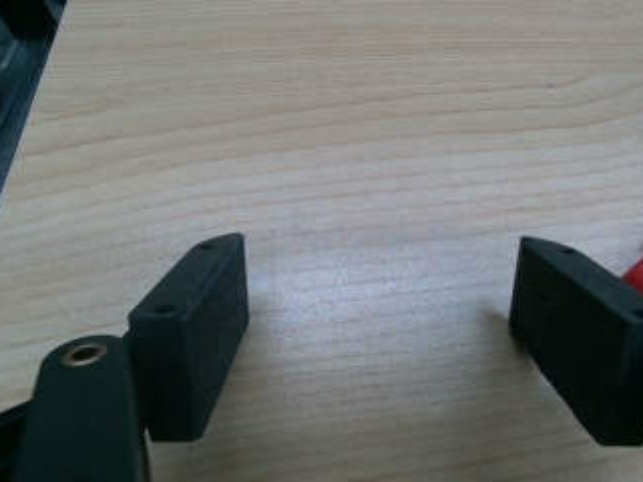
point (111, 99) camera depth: 15cm
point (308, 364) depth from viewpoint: 10cm
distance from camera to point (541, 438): 9cm
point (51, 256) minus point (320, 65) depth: -3cm
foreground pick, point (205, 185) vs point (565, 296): point (565, 296)
